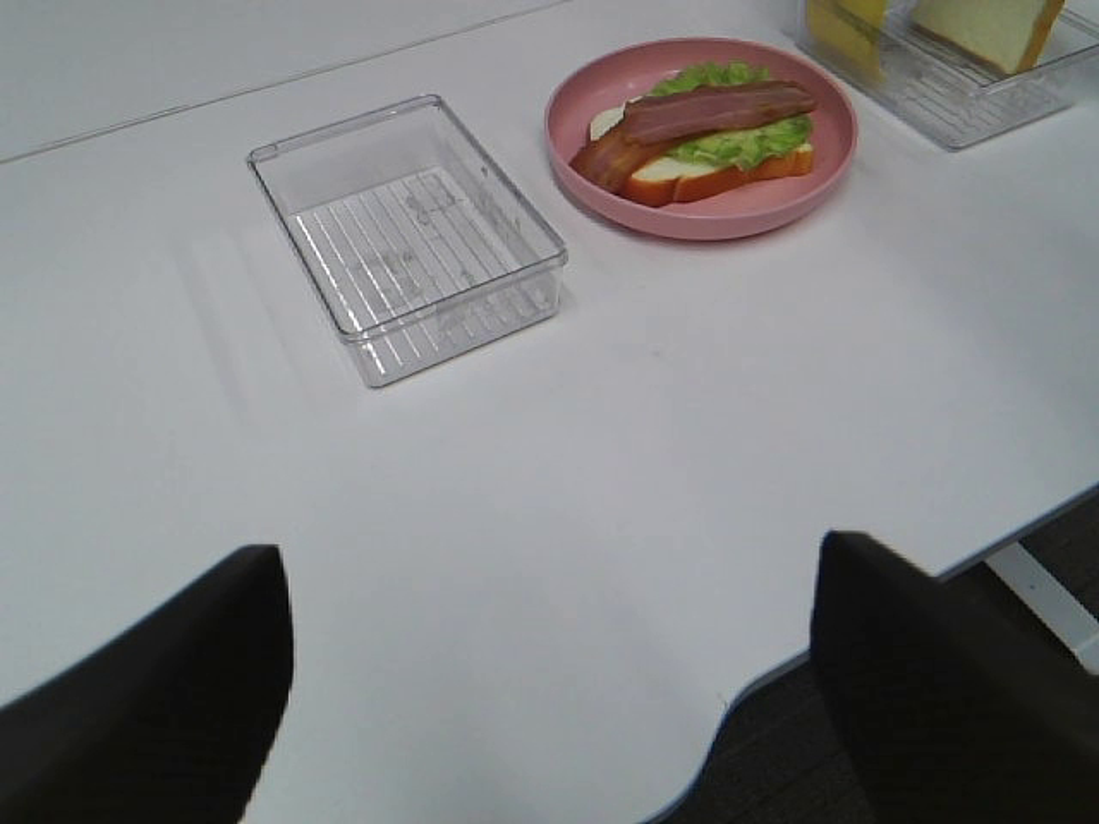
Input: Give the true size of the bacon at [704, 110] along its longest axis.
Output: 133 millimeters
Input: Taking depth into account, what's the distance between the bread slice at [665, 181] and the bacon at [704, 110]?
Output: 60 millimeters
